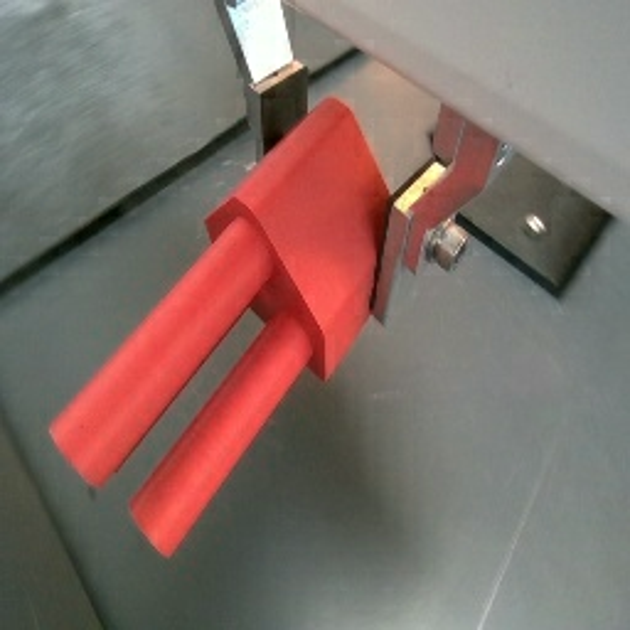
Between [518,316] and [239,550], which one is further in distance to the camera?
[518,316]

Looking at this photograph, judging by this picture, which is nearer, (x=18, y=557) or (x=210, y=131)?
(x=18, y=557)

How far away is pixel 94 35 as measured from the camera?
0.229 metres

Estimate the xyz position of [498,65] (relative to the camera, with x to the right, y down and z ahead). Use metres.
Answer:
(0.031, -0.030, 0.061)

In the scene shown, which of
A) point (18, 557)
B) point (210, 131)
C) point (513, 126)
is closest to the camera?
point (513, 126)

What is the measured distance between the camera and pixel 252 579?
15.3 cm

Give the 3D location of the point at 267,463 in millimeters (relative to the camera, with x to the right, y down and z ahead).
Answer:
(-18, 50, 175)

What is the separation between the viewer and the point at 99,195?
231 mm

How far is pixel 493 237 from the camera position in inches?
9.58

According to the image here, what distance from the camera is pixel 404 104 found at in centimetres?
32.3

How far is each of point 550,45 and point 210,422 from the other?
10.0 cm

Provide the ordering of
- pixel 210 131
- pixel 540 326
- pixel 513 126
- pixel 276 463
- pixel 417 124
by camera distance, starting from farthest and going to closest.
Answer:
1. pixel 417 124
2. pixel 210 131
3. pixel 540 326
4. pixel 276 463
5. pixel 513 126

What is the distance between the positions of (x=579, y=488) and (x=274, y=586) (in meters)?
0.143

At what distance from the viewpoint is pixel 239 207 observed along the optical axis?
0.112 m

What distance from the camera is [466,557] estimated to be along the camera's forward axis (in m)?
0.161

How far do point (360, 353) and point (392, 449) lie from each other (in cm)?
4.2

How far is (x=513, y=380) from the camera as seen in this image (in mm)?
203

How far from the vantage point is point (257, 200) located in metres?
0.108

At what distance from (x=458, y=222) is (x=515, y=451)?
0.392ft

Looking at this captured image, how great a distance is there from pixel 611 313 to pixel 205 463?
0.245m

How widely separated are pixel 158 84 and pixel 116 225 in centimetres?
7.5

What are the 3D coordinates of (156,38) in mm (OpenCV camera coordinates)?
(-99, -137, 249)

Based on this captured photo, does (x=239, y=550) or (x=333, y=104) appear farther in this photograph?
(x=239, y=550)
